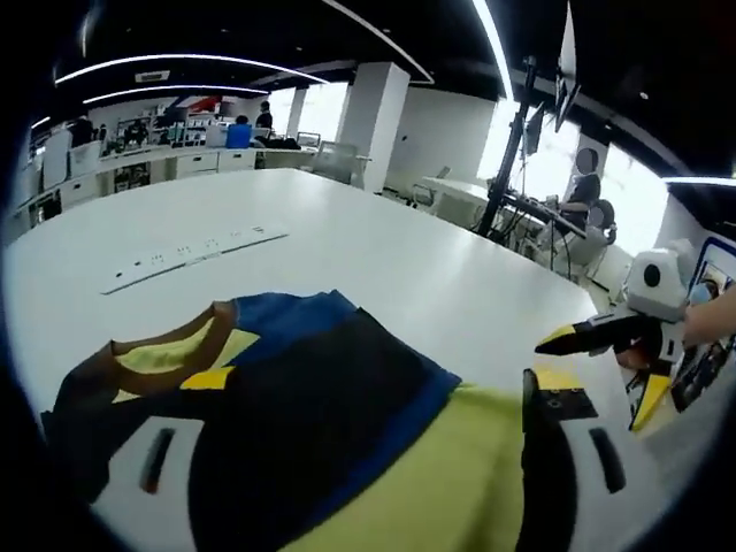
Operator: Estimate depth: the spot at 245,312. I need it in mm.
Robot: The depth is 179 millimeters.
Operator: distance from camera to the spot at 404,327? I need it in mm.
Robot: Depth: 226 millimeters.
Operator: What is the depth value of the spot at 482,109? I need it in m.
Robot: Roughly 3.617 meters from the viewpoint.
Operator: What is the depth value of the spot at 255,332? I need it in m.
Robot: 0.165 meters from the camera.
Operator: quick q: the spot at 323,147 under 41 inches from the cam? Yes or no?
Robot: No
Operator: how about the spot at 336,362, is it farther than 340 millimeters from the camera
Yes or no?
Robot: No
